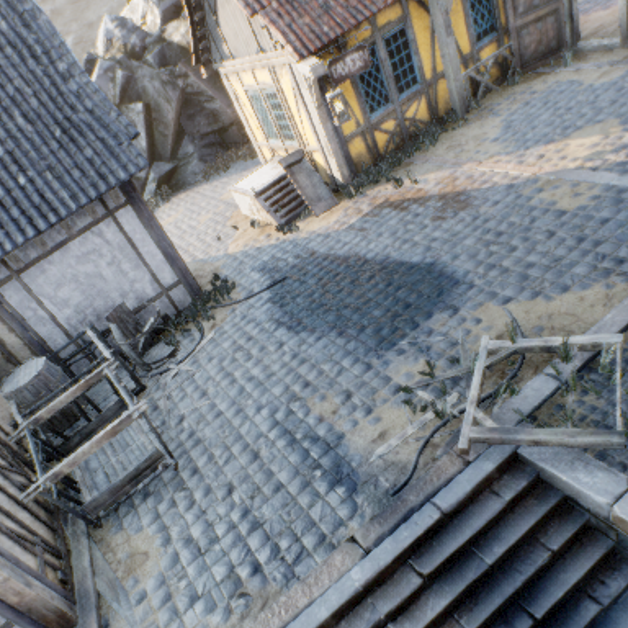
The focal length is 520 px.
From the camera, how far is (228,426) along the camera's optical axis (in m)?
7.52

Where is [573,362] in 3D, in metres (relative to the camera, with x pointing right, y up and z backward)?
(2.85, -0.56, -5.82)

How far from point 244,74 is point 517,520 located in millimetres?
11833

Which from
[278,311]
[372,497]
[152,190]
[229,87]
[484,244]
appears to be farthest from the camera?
[152,190]

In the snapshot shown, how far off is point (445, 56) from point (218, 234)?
21.6 ft

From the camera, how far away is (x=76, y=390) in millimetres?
7971

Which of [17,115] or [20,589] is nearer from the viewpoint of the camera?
[20,589]

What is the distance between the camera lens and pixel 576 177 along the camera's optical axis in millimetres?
9100

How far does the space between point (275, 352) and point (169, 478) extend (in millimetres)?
2618

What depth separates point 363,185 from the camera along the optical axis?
12331 millimetres

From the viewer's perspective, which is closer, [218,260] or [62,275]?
[62,275]

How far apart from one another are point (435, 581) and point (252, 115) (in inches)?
489

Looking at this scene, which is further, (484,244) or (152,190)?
(152,190)

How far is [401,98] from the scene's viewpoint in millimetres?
12597

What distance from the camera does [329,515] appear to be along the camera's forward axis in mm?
5587

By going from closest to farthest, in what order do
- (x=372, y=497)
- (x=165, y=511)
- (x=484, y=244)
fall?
(x=372, y=497), (x=165, y=511), (x=484, y=244)

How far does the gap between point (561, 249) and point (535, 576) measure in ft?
15.3

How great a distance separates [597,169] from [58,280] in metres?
9.47

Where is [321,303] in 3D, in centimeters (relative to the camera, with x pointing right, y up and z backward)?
(12, 13, -918)

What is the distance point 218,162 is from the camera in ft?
60.8

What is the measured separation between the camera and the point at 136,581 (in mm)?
5870

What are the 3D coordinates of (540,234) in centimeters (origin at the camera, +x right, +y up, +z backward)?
(342, 114, -824)

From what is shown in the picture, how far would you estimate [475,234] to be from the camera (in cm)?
897
